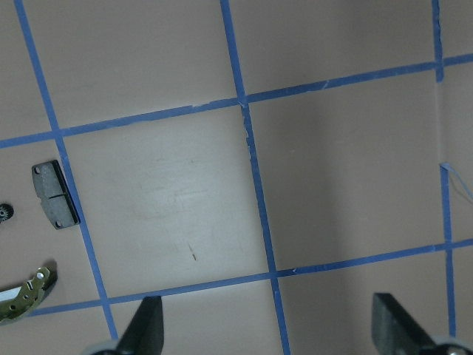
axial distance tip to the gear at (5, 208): 287 mm
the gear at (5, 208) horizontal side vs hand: Left
